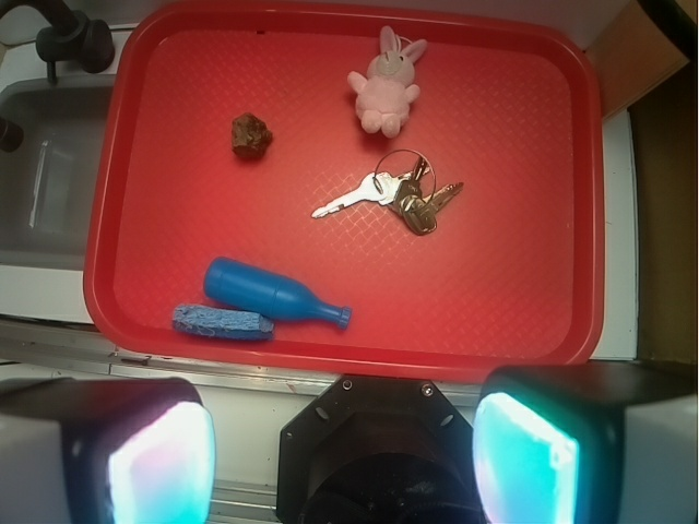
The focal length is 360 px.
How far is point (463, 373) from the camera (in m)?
0.27
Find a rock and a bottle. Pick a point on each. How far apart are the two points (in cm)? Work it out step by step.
Rock: pixel (251, 135), depth ≈ 27.5 cm
Bottle: pixel (273, 294), depth ≈ 26.8 cm
Gap in the image plane ≈ 12.3 cm
Depth gap = 27.5 − 26.8 = 0.7 cm
Straight-line distance = √(gap in the image plane² + depth gap²) = √(12.3² + 0.7²) = 12.3 cm
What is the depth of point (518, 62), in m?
0.31
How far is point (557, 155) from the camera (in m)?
0.30
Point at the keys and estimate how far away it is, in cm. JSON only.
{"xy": [403, 194], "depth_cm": 29.4}
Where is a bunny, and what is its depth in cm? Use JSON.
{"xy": [386, 91], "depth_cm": 27.7}
